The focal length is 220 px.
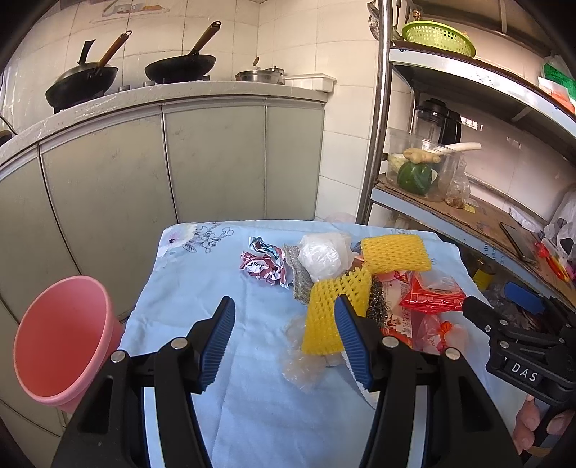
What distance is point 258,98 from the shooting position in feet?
2.241

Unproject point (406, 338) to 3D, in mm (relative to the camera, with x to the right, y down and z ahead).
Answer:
(125, 98, 192)

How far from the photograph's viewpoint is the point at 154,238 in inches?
25.64

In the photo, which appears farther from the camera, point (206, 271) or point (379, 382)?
point (206, 271)

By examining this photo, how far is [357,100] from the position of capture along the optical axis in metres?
0.812

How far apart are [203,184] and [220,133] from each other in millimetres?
186

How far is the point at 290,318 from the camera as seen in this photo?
0.796ft

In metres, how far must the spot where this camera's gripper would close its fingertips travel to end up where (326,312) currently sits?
0.050

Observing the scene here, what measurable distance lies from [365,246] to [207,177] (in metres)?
0.627

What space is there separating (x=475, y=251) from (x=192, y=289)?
0.591 metres

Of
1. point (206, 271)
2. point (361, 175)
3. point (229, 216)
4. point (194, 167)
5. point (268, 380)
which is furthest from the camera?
point (361, 175)

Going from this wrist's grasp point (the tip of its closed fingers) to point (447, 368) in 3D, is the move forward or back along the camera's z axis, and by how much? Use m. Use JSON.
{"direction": "back", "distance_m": 0.077}

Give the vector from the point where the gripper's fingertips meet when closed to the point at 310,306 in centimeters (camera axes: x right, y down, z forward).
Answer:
(2.0, 1.6, 4.7)

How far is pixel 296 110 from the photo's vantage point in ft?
2.733

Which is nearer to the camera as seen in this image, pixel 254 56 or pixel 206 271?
pixel 206 271

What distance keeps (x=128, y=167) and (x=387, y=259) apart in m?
0.663

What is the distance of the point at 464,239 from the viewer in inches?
16.00

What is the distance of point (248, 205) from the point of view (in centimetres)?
90.1

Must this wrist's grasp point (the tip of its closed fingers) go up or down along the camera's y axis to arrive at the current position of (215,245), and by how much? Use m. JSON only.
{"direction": "up", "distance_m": 0.034}

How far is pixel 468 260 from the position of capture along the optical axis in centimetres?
60.3

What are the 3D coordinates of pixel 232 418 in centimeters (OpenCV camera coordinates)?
(-4.6, 14.8, 14.3)

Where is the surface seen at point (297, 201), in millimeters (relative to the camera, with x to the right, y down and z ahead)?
(58, -220, 1128)

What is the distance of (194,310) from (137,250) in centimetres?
54.0

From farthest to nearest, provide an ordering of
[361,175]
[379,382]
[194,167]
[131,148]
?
[361,175] → [194,167] → [131,148] → [379,382]

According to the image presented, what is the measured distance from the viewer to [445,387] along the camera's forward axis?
0.155 feet

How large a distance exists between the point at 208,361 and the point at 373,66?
42.78 inches

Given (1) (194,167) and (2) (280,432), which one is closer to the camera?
(2) (280,432)
